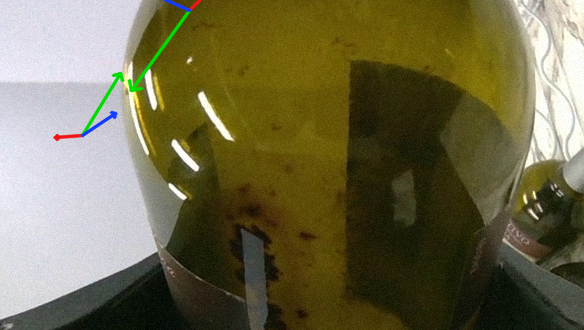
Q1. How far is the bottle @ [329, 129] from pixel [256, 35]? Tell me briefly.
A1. Somewhere around 15 mm.

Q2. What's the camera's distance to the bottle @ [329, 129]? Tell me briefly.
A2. Depth: 61 mm.

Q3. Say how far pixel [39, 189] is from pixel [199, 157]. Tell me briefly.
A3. Around 794 mm.

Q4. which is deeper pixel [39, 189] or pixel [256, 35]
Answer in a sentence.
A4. Pixel [39, 189] is the farther one.

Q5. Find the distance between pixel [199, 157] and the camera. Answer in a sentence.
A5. It's 66 mm away.

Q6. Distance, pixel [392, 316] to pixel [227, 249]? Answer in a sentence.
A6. It comes to 28 mm.

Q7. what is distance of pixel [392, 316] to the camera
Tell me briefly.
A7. About 75 mm.

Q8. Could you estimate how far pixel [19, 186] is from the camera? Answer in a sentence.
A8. It's 776 mm away.

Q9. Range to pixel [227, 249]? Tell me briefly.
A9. 71 mm, roughly.

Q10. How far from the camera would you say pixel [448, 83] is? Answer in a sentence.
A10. I'd estimate 62 mm.

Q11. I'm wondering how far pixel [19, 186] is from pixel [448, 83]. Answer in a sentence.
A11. I get 831 mm.

